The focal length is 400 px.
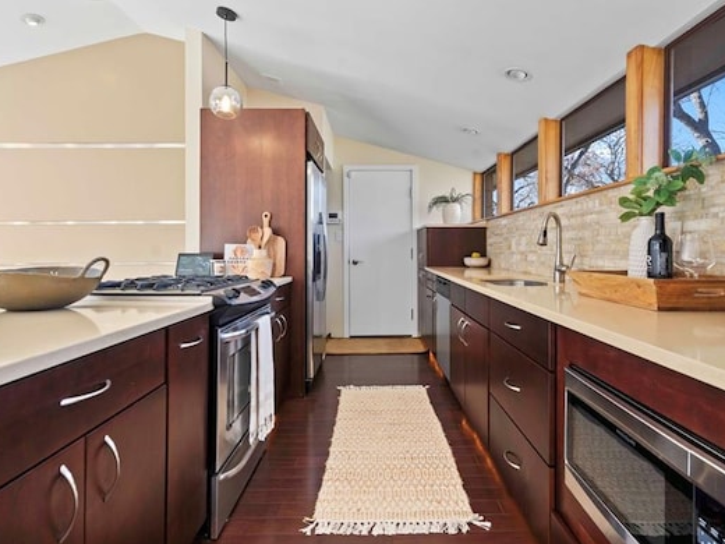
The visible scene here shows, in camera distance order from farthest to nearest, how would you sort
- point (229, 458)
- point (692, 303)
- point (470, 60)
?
1. point (470, 60)
2. point (229, 458)
3. point (692, 303)

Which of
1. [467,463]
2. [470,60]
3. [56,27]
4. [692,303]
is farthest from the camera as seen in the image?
[56,27]

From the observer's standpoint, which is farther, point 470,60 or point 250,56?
point 250,56

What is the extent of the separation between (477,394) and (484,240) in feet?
8.38

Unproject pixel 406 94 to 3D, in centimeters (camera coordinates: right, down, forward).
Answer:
(37, -146, 324)

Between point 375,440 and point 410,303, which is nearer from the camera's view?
point 375,440

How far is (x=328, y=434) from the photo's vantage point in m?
2.42

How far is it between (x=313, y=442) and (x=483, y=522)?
105cm

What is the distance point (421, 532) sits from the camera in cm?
155

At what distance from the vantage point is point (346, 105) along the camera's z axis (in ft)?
13.0

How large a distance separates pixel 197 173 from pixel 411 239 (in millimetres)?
2787

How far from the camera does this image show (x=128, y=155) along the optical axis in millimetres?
3523

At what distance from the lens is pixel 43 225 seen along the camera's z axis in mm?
3537

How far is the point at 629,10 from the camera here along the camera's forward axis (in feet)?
5.18

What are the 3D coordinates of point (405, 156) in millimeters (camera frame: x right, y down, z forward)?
(564, -1500, 5154)

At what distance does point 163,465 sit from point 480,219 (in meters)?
4.13

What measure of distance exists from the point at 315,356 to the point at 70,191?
99.5 inches

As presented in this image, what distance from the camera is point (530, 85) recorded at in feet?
7.96

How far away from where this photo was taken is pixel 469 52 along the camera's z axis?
231 cm

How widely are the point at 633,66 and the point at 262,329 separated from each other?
2123 mm

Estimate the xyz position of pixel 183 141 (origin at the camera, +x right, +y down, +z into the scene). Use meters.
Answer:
(-1.51, -1.11, 3.45)

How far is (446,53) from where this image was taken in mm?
2411

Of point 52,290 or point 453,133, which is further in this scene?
point 453,133
